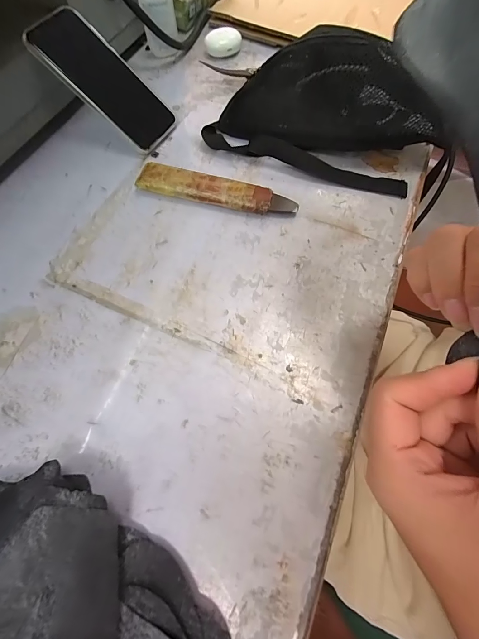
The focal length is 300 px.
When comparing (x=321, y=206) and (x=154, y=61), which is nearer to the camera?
(x=321, y=206)

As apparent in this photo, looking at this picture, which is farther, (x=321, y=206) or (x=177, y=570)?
(x=321, y=206)

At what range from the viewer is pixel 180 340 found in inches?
11.72

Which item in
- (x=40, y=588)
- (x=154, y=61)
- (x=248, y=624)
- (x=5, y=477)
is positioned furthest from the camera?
(x=154, y=61)

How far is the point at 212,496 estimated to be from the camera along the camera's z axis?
0.858 ft

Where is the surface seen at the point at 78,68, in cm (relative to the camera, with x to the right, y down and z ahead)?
(-18.4, -28.8, 31.6)

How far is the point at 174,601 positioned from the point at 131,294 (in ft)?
0.786

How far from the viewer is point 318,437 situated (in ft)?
0.894

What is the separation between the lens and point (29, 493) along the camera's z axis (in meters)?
0.232

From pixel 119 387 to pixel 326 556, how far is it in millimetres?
210

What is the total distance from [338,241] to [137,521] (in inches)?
12.39

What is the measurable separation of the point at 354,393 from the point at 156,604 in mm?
207

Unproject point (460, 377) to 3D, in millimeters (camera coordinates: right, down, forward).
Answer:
(110, 27, 155)

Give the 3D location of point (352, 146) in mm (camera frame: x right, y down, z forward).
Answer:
(136, -212, 342)

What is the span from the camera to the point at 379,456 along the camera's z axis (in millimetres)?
165

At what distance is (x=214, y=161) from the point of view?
1.211 feet

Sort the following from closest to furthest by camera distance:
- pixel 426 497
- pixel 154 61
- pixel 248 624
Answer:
pixel 426 497 < pixel 248 624 < pixel 154 61

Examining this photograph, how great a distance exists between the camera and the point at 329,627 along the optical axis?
2.078 feet

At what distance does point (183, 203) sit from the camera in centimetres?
34.9

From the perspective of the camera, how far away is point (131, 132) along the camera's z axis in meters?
0.349

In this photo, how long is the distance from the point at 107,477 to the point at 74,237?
240mm

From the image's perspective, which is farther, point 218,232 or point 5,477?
point 218,232

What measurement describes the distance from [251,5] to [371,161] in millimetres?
355
